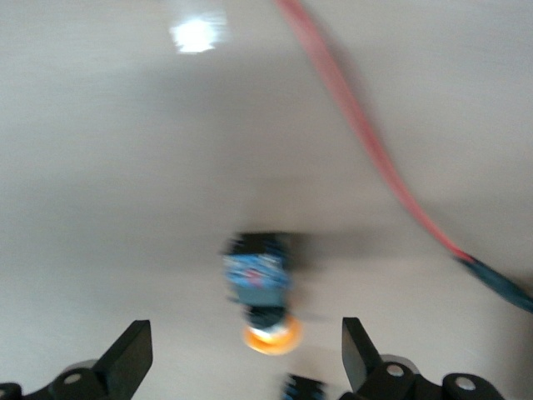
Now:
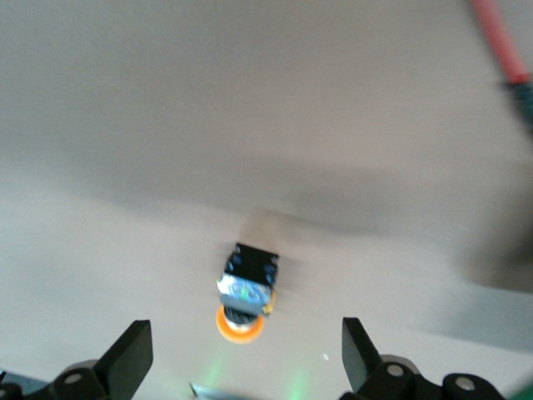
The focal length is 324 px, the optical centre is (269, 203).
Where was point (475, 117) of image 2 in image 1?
[448, 277]
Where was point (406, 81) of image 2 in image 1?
[396, 259]
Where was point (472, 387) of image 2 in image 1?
on the gripper
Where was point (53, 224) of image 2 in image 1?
hidden
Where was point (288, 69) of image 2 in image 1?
[317, 256]
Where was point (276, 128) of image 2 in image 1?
[313, 290]
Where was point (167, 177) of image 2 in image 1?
[234, 326]
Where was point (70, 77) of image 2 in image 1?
[171, 266]
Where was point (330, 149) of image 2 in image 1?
[353, 301]
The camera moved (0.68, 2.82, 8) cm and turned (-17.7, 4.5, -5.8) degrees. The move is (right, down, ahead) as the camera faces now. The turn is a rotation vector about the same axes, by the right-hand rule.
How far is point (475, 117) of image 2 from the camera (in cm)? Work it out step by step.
Match in image 1: (448, 277)
Lens distortion: small
Without the rotation = (448, 277) rotated by (17.7, -4.5, 5.8) degrees = (409, 190)
Disparity in y = 190 - 117 = 73 px
Pixels from centre = 190 - 203 = -13 px
Depth = (focal length · move down - pixels from centre · move ahead) / disparity = (324 · 2.82 - (-13) · 8) / 73 = (913.68 - (-104)) / 73 = 1017.68 / 73 = 13.9 cm
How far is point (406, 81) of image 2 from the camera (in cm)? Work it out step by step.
Match in image 1: (396, 259)
Lens distortion: small
Without the rotation = (396, 259) rotated by (17.7, -4.5, 5.8) degrees = (365, 169)
Disparity in y = 169 - 81 = 88 px
Pixels from centre = 169 - 203 = -34 px
Depth = (focal length · move down - pixels from centre · move ahead) / disparity = (324 · 2.82 - (-34) · 8) / 88 = (913.68 - (-272)) / 88 = 1185.68 / 88 = 13.5 cm
